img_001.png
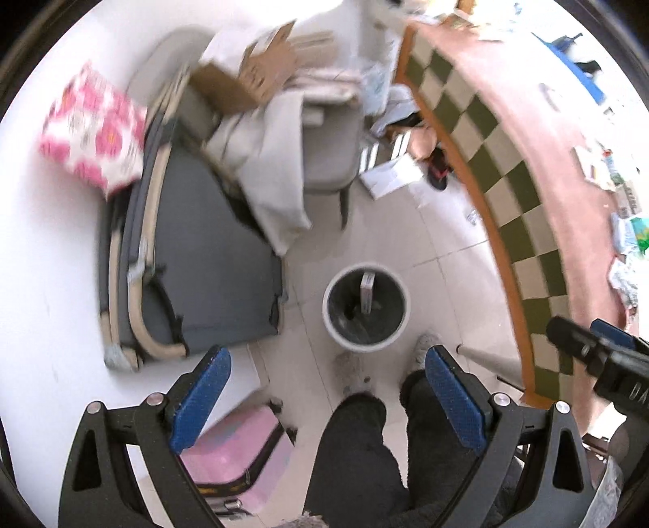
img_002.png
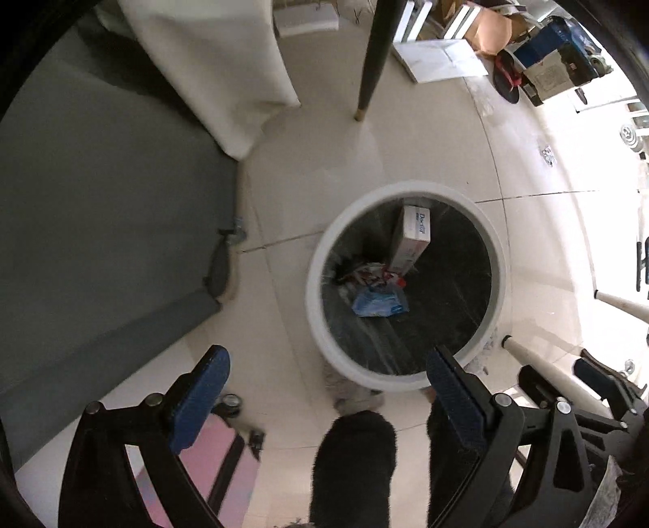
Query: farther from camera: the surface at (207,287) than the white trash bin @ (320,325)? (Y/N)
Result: Y
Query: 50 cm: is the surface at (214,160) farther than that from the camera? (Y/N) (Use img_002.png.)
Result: N
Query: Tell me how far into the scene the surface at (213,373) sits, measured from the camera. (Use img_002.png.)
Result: Roughly 8.7 cm
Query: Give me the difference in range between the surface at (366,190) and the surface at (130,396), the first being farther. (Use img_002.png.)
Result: Roughly 22.5 cm
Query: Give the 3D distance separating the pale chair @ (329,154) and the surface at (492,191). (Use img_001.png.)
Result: Roughly 38.5 cm
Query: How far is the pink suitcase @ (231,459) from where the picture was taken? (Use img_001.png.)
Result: Roughly 45.0 cm
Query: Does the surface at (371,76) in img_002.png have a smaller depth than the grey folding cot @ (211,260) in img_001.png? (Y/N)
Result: Y
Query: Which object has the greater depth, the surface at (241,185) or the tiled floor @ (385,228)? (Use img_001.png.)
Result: The tiled floor @ (385,228)
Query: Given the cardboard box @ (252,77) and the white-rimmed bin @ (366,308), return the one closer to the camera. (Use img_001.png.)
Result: The cardboard box
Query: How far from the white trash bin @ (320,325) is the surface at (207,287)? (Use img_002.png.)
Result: Roughly 25.3 cm
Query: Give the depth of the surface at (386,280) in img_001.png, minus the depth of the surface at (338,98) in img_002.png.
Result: 26.3 cm
